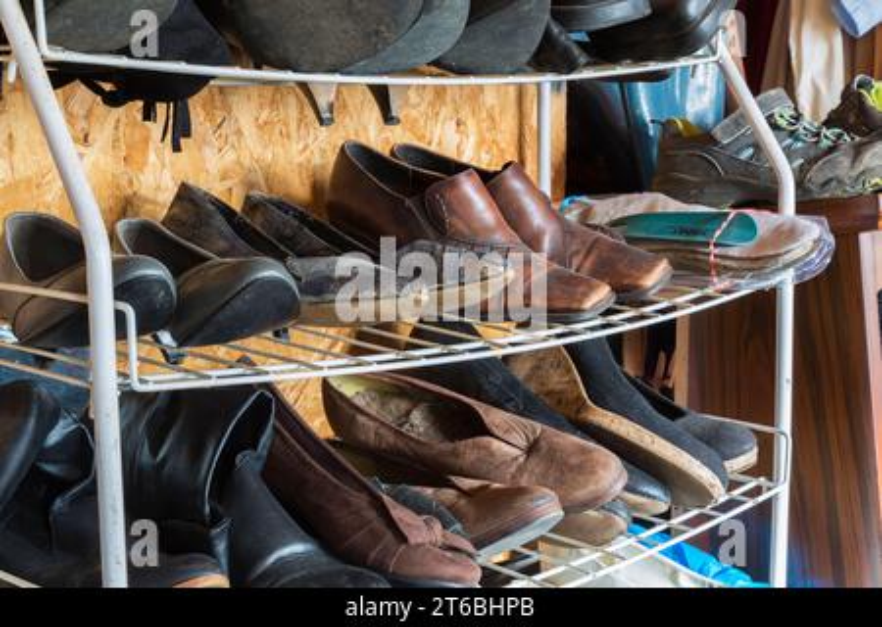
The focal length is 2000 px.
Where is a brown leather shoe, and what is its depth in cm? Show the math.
Pixel: (467, 437)
Opposite edges: (322, 390), (624, 484)
Size in pixels = sqrt((624 - 322)^2 + (484 - 390)^2) = 316 px
Physical size: about 25.7 cm
Distance = focal length * physical size / size in pixels = 2000 * 25.7 / 316 = 162.7 cm
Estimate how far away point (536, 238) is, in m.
1.618
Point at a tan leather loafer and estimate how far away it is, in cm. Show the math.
Pixel: (451, 228)
Opposite edges: (334, 167), (606, 308)
Size in pixels = sqrt((606 - 334)^2 + (308 - 167)^2) = 306 px
Physical size: about 24.0 cm
Distance = focal length * physical size / size in pixels = 2000 * 24.0 / 306 = 156.9 cm
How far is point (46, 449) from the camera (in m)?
1.434
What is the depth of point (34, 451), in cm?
140.5
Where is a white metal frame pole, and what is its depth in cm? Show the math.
Pixel: (783, 318)
Opposite edges: (724, 44), (786, 584)
Size in pixels = sqrt((786 - 724)^2 + (584 - 44)^2) = 544 px
Physical size: about 49.1 cm
Distance = focal length * physical size / size in pixels = 2000 * 49.1 / 544 = 180.5 cm
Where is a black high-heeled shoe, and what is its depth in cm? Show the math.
Pixel: (214, 287)
Opposite edges: (114, 230), (289, 324)
Size in pixels = sqrt((289 - 114)^2 + (324 - 230)^2) = 199 px
Physical size: about 13.0 cm
Distance = focal length * physical size / size in pixels = 2000 * 13.0 / 199 = 130.7 cm
